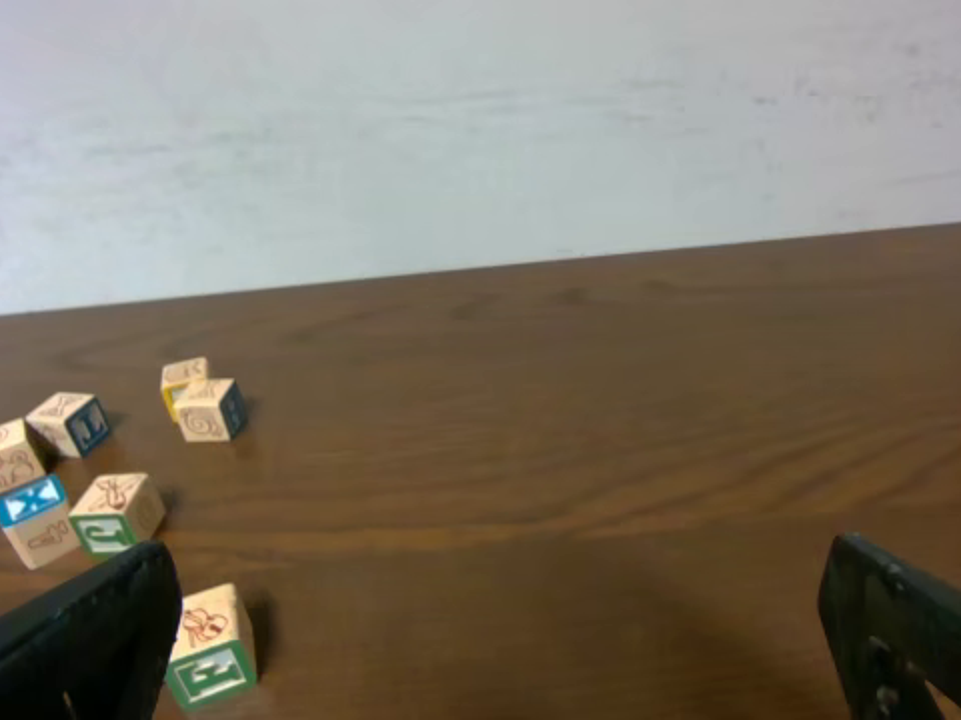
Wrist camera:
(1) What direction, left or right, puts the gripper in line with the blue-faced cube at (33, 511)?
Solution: left
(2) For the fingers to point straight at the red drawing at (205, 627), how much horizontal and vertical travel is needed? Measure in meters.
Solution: left 0.112, then down 0.133
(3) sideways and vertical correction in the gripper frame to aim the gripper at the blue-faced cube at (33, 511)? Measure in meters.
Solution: left 0.229, then down 0.133
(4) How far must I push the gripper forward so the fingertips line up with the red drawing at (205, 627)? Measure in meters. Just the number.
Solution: 0.116
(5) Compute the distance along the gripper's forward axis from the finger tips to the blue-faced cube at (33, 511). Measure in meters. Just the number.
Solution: 0.189
